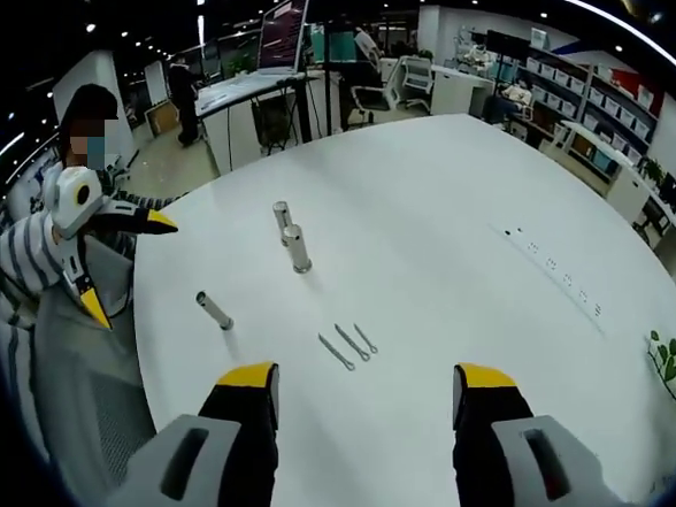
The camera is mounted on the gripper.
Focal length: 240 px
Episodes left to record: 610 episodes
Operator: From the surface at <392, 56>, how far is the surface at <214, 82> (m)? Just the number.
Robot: 3.41
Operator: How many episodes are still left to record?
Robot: There are 610 episodes left to record.
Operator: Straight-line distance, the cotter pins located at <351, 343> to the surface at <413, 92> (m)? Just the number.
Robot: 3.92
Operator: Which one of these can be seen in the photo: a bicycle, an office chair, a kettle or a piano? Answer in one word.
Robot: Chair
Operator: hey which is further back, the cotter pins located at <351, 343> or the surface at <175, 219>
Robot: surface at <175, 219>
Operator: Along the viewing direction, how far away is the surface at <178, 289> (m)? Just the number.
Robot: 0.30
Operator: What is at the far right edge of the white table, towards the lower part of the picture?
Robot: It is a plant with green leaves.
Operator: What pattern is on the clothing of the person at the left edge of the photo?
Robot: The clothing has light and dark stripes.
